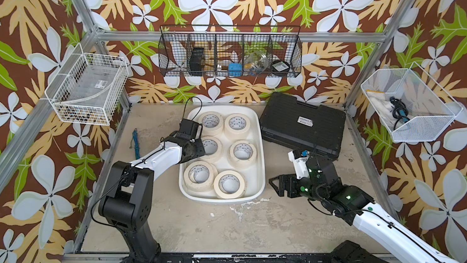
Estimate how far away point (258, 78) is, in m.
1.156
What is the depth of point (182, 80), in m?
1.158
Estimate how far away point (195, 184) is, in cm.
87.0
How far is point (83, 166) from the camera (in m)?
0.898
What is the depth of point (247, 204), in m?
0.894
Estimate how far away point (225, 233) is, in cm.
82.7
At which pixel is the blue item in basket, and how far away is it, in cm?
(235, 69), 96.9 cm
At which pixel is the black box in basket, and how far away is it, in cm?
(196, 55), 101.8 cm
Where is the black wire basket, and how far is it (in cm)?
(193, 55), 101.5 cm
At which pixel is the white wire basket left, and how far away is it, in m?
(85, 85), 0.805 m
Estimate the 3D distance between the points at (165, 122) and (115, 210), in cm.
71.7
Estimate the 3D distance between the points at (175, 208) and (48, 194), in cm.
40.7
